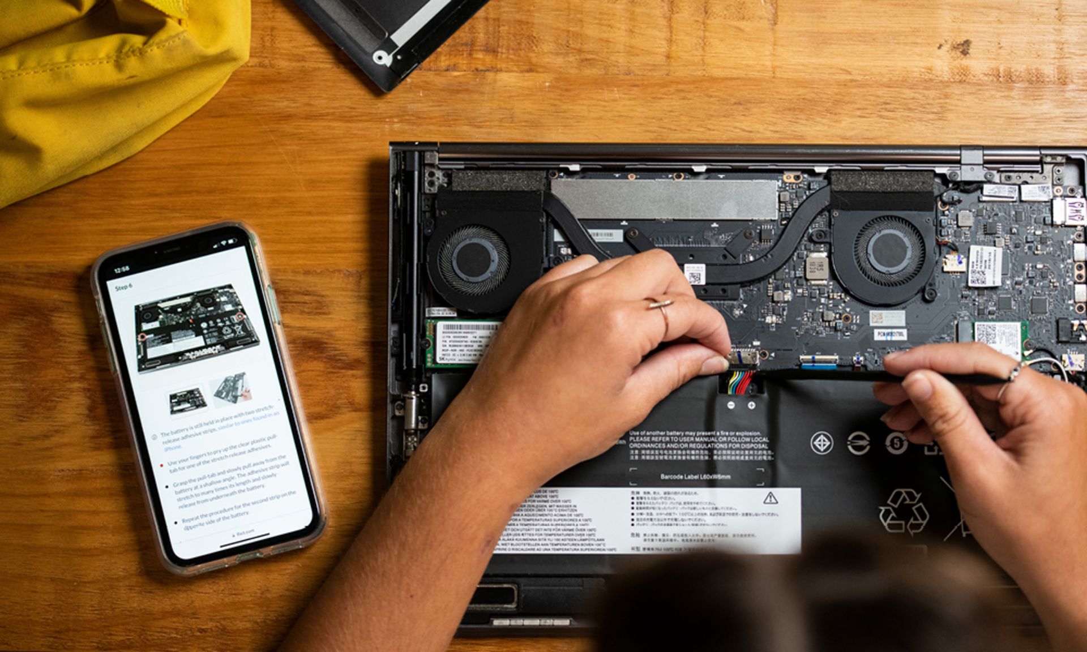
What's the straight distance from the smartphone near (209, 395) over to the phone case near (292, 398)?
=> 39 millimetres
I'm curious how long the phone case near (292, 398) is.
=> 152 millimetres
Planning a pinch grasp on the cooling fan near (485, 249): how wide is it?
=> 58 millimetres
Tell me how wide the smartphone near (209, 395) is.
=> 77 millimetres
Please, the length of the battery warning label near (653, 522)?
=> 127 millimetres
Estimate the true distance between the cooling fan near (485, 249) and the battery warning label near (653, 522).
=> 140 millimetres
